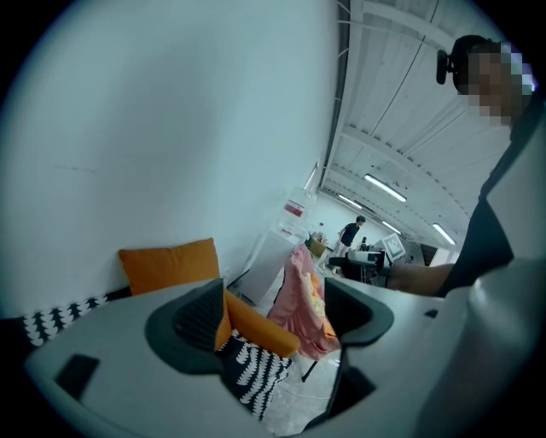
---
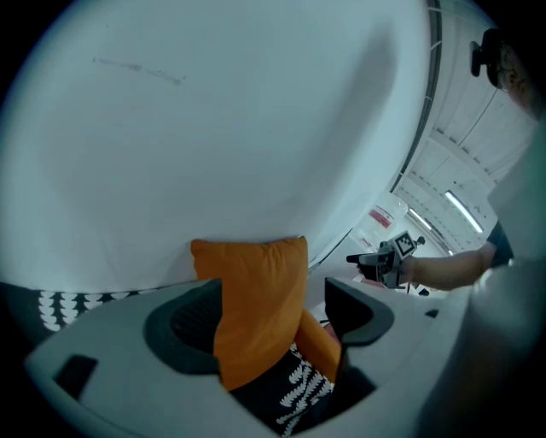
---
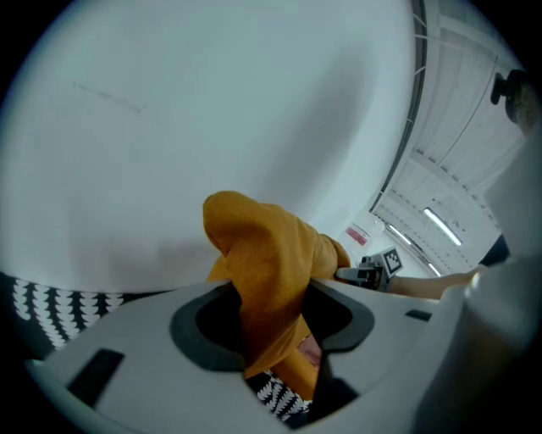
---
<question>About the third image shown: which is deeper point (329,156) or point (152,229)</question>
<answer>point (329,156)</answer>
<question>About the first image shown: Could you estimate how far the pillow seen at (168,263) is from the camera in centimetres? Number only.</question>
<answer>33.2</answer>
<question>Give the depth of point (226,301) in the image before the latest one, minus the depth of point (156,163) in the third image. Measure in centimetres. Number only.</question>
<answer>9.5</answer>
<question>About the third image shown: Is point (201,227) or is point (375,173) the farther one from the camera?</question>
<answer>point (375,173)</answer>
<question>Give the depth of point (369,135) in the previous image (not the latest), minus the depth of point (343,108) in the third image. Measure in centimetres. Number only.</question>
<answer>8.5</answer>
